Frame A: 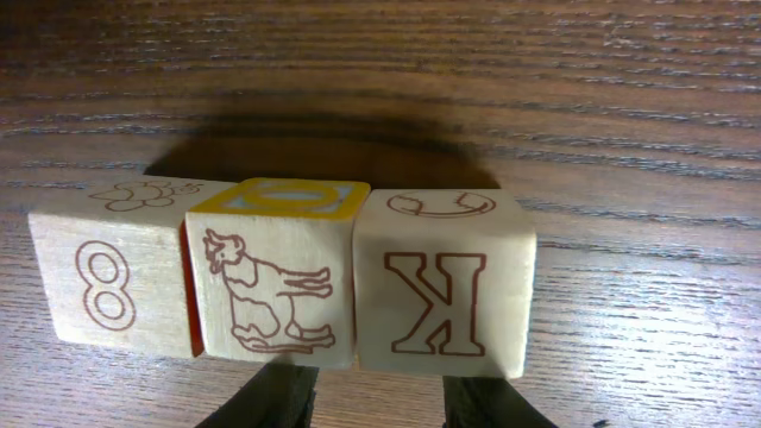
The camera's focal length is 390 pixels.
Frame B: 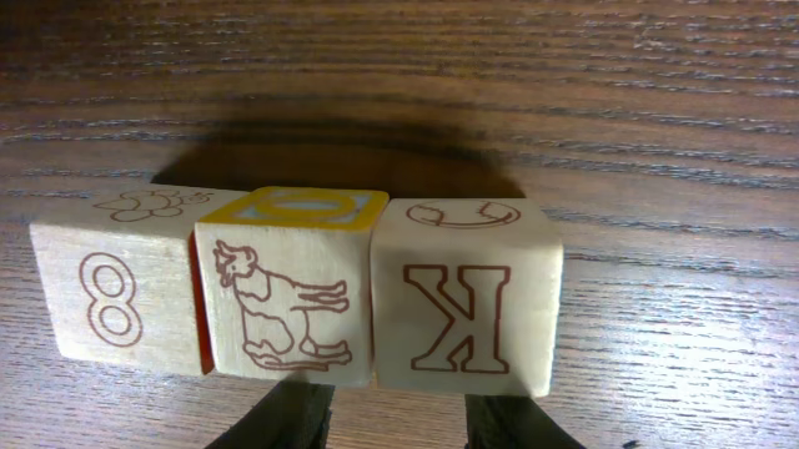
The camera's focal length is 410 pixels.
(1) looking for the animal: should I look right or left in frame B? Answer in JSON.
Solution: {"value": "left"}
